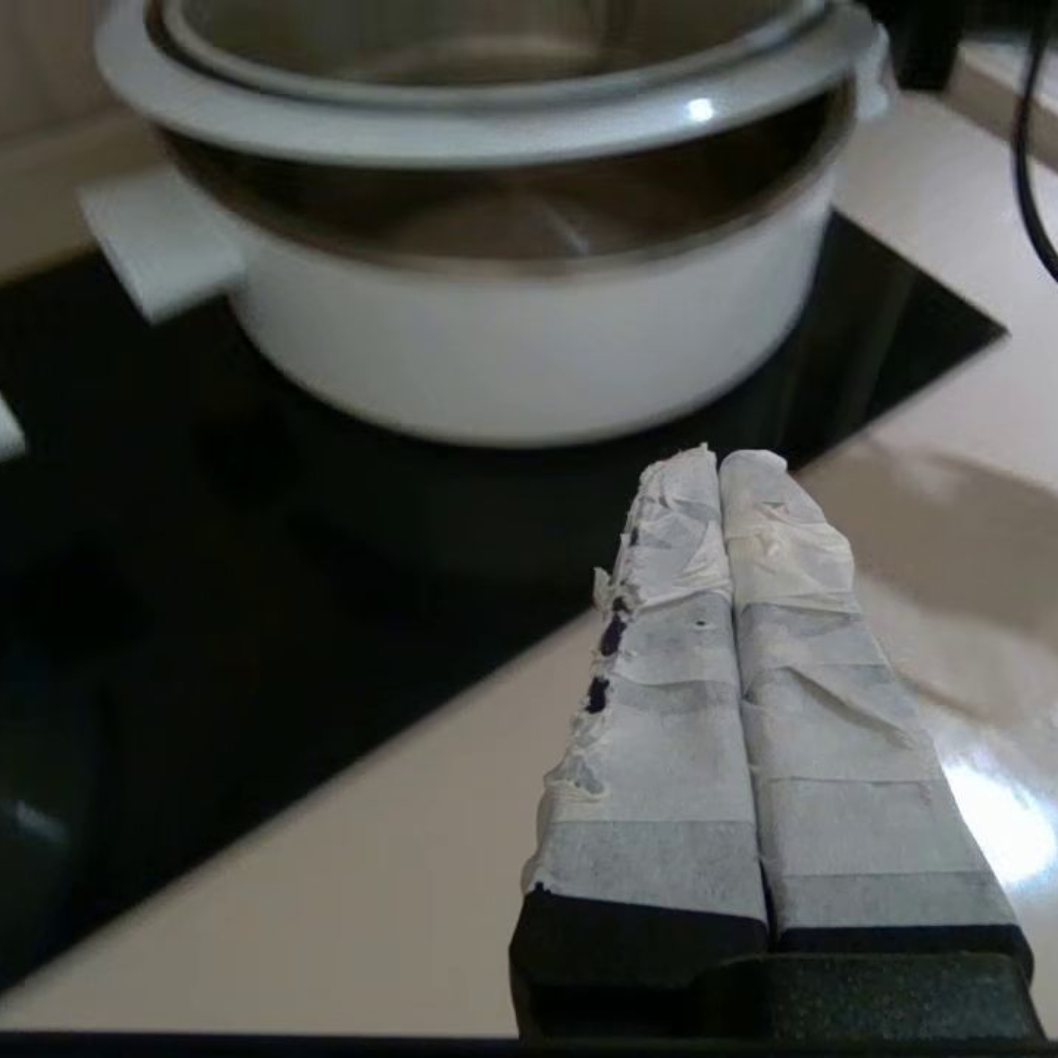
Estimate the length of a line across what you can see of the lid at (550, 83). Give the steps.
True span ≈ 26.6 cm
Edges: (109, 83), (836, 83)
Apparent span = 836 − 109 = 727 px
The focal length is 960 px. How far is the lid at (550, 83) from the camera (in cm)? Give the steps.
Depth = focal length × true span / apparent span = 960 × 26.6 / 727 = 35.1 cm
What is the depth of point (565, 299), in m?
0.375
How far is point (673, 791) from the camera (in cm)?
8.4
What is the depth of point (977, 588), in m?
0.430
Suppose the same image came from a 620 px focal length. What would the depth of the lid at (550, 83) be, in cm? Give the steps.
Depth = focal length × true span / apparent span = 620 × 26.6 / 727 = 22.7 cm
